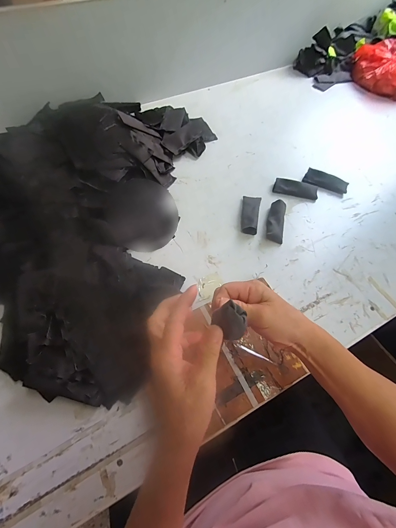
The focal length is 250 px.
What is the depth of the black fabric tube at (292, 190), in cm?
60.4
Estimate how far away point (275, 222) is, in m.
0.54
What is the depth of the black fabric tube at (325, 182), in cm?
61.9
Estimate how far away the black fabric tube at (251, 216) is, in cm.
56.6
